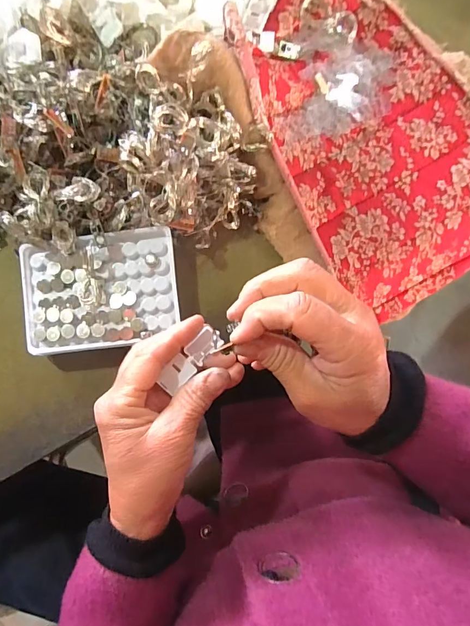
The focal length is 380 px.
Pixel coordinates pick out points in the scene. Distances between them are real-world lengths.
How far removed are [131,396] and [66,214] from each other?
16.7 centimetres

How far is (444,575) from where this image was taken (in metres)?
0.22

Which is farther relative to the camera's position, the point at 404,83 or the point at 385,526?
the point at 404,83

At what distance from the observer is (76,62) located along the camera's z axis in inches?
12.75

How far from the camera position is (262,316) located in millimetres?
228

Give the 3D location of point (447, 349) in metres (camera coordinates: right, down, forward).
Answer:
(0.585, 0.125, 1.152)

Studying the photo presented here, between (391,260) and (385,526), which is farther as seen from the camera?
(391,260)

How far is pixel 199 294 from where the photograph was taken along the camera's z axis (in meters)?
0.35

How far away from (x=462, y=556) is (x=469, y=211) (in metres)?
0.28

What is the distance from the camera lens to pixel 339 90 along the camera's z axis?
1.238 feet

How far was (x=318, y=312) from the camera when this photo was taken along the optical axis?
22.3 cm

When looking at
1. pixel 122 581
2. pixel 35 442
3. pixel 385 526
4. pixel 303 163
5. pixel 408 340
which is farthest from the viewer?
pixel 408 340

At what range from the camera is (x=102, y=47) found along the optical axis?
32.3cm

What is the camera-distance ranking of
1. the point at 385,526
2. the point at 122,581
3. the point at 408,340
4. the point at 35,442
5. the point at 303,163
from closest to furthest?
the point at 122,581, the point at 385,526, the point at 35,442, the point at 303,163, the point at 408,340

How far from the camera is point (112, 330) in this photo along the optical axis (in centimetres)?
30.3

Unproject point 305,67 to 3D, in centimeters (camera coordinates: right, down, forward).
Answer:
(5.5, -20.6, 37.1)

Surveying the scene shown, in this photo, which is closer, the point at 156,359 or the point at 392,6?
the point at 156,359

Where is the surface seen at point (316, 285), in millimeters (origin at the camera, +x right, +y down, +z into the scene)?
(46, -12, 241)

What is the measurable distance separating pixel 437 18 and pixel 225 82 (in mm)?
232

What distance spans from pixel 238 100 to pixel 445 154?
0.19m

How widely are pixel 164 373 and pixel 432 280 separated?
0.28m

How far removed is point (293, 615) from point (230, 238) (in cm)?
29.1

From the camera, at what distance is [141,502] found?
0.736 ft
